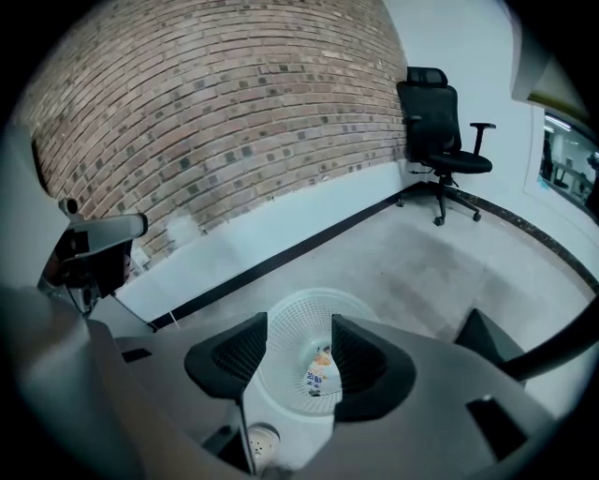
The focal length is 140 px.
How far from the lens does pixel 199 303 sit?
0.68m

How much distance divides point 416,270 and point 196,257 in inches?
41.79

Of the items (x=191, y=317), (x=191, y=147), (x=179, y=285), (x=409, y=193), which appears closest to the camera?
(x=191, y=147)

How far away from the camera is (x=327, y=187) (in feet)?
2.53

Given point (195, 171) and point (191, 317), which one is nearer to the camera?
point (195, 171)

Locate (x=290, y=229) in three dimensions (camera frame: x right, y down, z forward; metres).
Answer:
(-0.050, -0.089, 0.761)

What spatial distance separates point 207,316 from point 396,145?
175.9 cm

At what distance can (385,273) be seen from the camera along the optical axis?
599mm

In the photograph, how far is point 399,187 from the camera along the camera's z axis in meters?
1.00

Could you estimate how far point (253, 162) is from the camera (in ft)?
1.83

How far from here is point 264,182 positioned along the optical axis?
24.51 inches

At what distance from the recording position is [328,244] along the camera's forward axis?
34.18 inches

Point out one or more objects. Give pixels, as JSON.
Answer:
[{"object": "upright round white mesh bin", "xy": [288, 331]}]

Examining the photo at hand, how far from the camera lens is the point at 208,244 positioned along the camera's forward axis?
0.61 m

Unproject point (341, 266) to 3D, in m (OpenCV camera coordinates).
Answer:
(0.213, 0.108, 0.707)

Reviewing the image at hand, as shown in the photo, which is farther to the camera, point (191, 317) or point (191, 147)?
point (191, 317)

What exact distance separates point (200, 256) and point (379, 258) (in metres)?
0.90

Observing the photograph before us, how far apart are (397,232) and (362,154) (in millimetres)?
546
